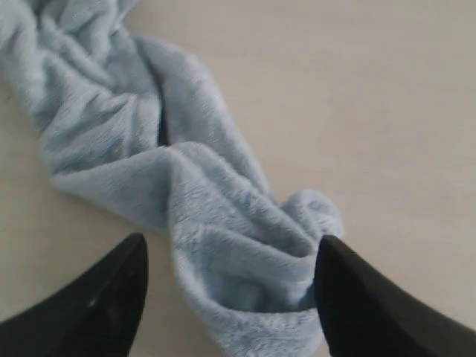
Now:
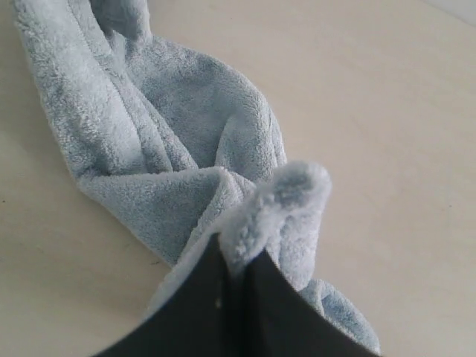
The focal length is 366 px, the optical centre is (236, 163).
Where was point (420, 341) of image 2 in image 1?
[384, 233]
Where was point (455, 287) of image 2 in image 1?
[410, 179]
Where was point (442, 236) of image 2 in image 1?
[389, 136]
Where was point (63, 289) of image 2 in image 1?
[35, 258]
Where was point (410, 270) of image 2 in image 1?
[363, 173]
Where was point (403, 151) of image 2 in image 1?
[339, 68]
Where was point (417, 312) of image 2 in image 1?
[376, 208]
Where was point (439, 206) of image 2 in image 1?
[383, 110]
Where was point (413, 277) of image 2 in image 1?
[367, 179]
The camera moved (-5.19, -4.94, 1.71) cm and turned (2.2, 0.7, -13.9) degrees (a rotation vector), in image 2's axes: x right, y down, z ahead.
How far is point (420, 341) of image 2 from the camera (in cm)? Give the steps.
In image 1: (384, 233)
Lens distortion: small
Corrected for the turn = (384, 233) rotated by (-2.2, -0.7, 13.9) degrees = (357, 280)
Parallax in x = 357 − 420 = -63 px
Pixels from centre = 357 − 236 = 121 px
Depth = (focal length × move right − pixels from centre × move ahead) / parallax = (366 × (-5.19) − 121 × 1.71) / (-63) = (-1899.54 − 206.91) / (-63) = -2106.45 / (-63) = 33.4 cm
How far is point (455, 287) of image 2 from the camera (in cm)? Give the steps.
In image 1: (410, 179)
Lens distortion: small
Corrected for the turn = (410, 179) rotated by (-2.2, -0.7, 13.9) degrees = (395, 234)
Parallax in x = 395 − 455 = -60 px
Pixels from centre = 395 − 236 = 159 px
Depth = (focal length × move right − pixels from centre × move ahead) / parallax = (366 × (-5.19) − 159 × 1.71) / (-60) = (-1899.54 − 271.89) / (-60) = -2171.43 / (-60) = 36.2 cm
